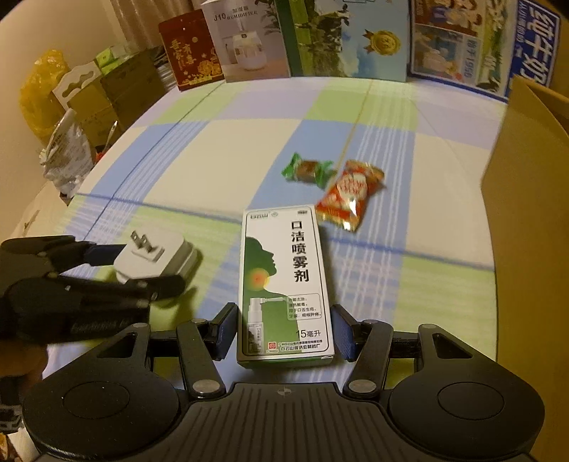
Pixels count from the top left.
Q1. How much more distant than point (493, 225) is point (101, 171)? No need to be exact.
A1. The depth gap between point (493, 225) and the farther point (101, 171) is 7 inches.

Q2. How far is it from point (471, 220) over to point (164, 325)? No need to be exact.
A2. The distance separating point (471, 220) and point (164, 325) is roughly 11 inches.

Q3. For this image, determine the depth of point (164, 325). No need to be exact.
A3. The camera is separated from point (164, 325) by 8 inches.

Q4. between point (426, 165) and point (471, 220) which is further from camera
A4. Depth comparison of point (426, 165) and point (471, 220): the farther is point (426, 165).

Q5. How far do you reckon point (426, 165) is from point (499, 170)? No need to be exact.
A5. Point (426, 165) and point (499, 170) are 3 inches apart.

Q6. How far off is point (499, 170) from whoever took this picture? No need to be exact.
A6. The depth of point (499, 170) is 6 inches.

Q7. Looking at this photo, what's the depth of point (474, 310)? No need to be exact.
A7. From where the picture was taken, point (474, 310) is about 6 inches away.

